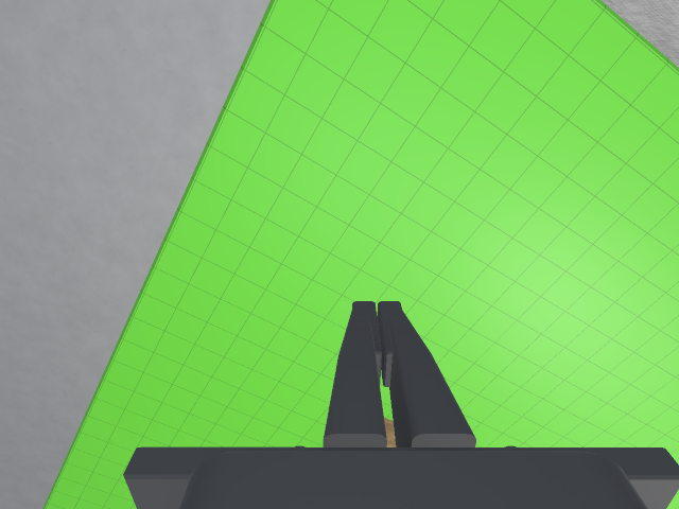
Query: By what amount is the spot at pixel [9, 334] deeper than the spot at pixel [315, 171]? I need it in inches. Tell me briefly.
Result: It's 40.4 inches farther away.
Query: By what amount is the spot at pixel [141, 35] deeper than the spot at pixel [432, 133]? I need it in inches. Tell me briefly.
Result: It's 26.2 inches farther away.
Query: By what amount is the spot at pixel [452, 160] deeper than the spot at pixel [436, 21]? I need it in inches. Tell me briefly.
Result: It's 1.1 inches farther away.
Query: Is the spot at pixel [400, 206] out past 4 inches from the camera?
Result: yep
